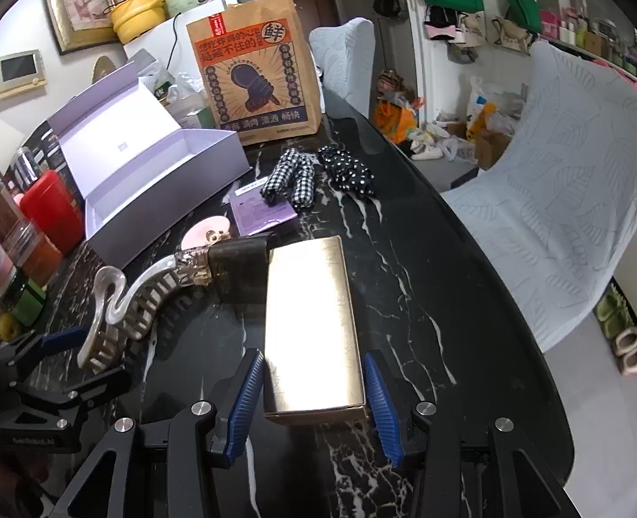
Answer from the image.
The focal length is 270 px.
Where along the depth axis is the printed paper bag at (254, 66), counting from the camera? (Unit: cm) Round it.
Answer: 31 centimeters
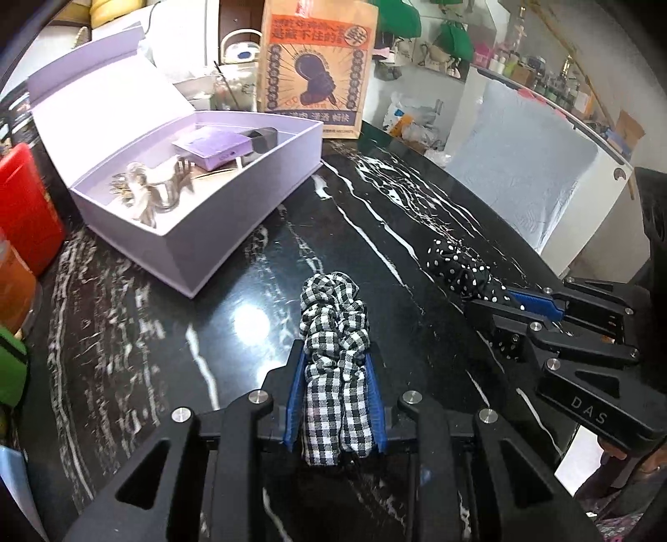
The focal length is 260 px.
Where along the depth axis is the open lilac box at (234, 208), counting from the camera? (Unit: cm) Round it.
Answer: 17 centimeters
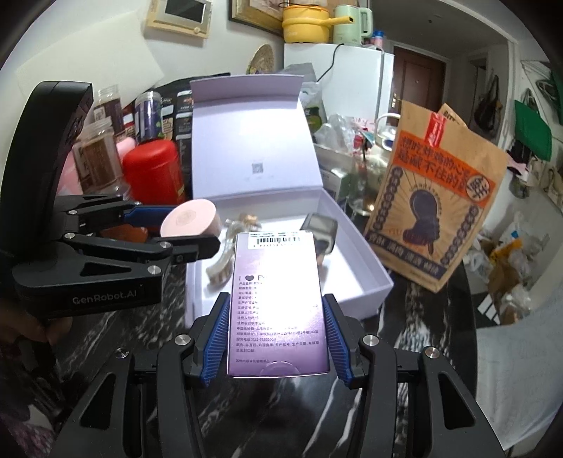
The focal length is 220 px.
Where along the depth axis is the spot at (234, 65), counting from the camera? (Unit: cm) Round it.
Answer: 62 centimeters
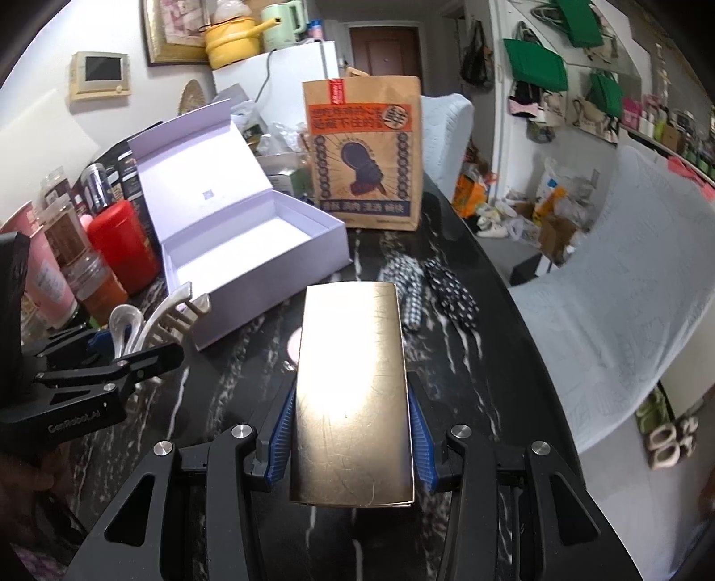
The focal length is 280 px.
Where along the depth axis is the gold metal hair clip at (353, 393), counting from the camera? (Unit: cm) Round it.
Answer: 10 centimeters
